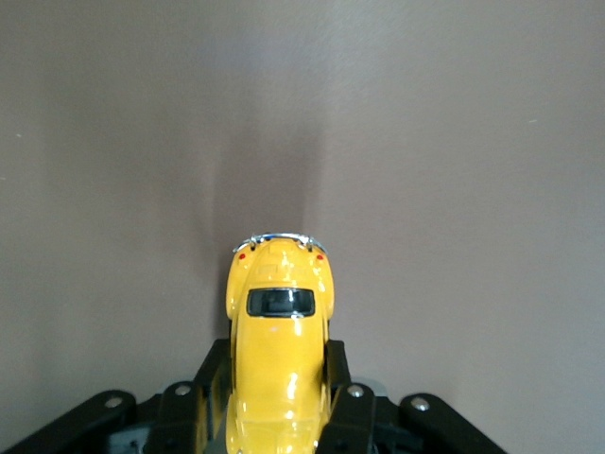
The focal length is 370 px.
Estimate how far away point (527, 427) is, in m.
0.247
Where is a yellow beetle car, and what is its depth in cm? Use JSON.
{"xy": [280, 284], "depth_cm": 14.2}
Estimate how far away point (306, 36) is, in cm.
18.7
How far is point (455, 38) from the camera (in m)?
0.197
